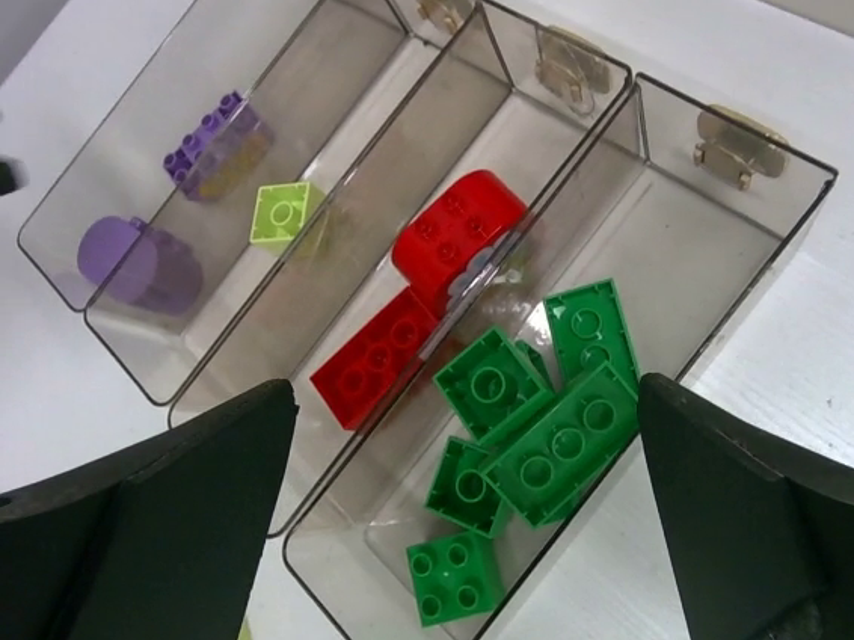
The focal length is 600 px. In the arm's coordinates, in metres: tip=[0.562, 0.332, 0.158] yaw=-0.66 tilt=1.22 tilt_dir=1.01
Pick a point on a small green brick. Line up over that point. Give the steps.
Small green brick: pixel (454, 571)
Going straight down, the gripper lands at: (530, 429)
Gap right in the image ~ -0.041 m
Gap up in the image ~ -0.050 m
Image right, in the arm's axes = (cos(yaw), sin(yaw)) = (cos(-0.66), sin(-0.66)) = (0.790, -0.613)
Image up, in the arm's axes = (-sin(yaw), cos(yaw)) = (0.613, 0.790)
Move = gap right * image right + gap up * image up = -0.041 * (0.790, -0.613) + (-0.050) * (0.613, 0.790) = (-0.063, -0.014) m
New position = tip + move = (0.562, 0.332) + (-0.063, -0.014) = (0.499, 0.318) m
Length of the move = sqrt((-0.063)**2 + (-0.014)**2) = 0.065 m
Lined up already (within 0.02 m)? 0.065 >= 0.02, so no
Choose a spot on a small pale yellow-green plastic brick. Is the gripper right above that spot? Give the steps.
Small pale yellow-green plastic brick: pixel (282, 206)
Going straight down, the gripper lands at: (530, 429)
Gap right in the image ~ -0.132 m
Gap up in the image ~ 0.126 m
Image right, in the arm's axes = (cos(yaw), sin(yaw)) = (cos(-0.66), sin(-0.66)) = (0.790, -0.613)
Image up, in the arm's axes = (-sin(yaw), cos(yaw)) = (0.613, 0.790)
Move = gap right * image right + gap up * image up = -0.132 * (0.790, -0.613) + 0.126 * (0.613, 0.790) = (-0.027, 0.180) m
New position = tip + move = (0.562, 0.332) + (-0.027, 0.180) = (0.535, 0.512) m
Length of the move = sqrt((-0.027)**2 + 0.180**2) = 0.182 m
Lined up (within 0.02 m)? 0.182 >= 0.02, so no
